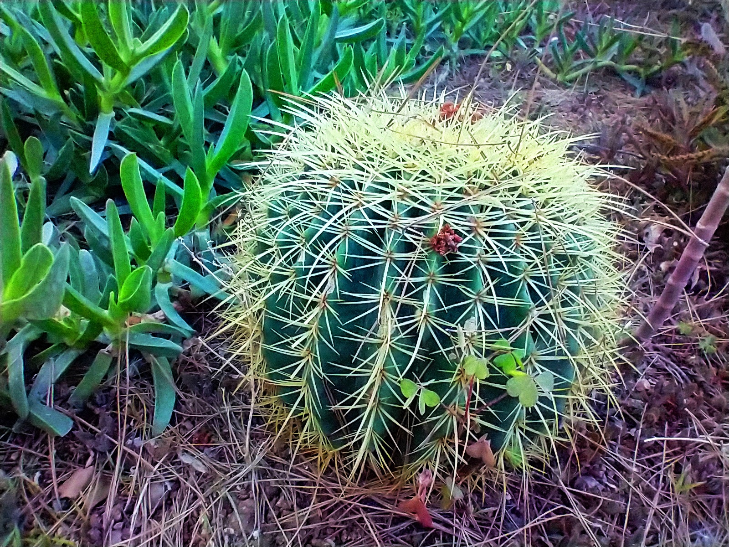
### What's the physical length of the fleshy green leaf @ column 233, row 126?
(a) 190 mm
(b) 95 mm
b

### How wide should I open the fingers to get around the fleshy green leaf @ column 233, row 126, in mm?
15 mm

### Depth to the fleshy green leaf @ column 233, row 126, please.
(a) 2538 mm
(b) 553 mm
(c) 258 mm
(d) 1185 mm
b

